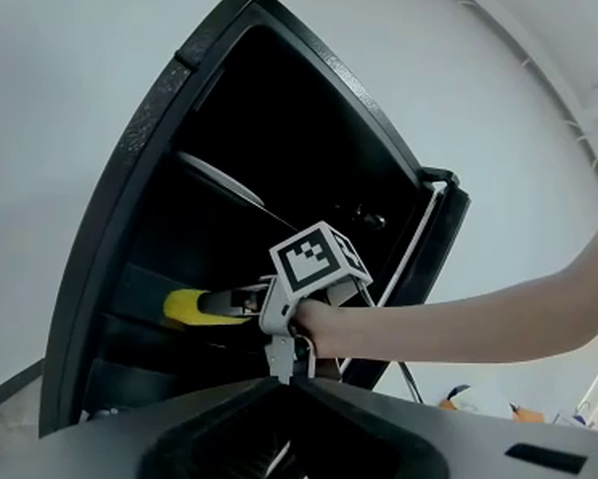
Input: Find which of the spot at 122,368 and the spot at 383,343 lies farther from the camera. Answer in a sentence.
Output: Ranking the spot at 122,368 and the spot at 383,343 by depth, the farther comes out as the spot at 122,368.
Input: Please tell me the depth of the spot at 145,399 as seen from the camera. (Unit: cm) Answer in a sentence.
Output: In camera coordinates, the spot at 145,399 has a depth of 47.4 centimeters.
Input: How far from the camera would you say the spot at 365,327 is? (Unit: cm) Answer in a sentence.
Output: The depth of the spot at 365,327 is 23.2 centimeters.
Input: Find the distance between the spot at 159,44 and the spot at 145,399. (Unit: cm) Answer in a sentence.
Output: The vector from the spot at 159,44 to the spot at 145,399 has a length of 90.1 centimeters.
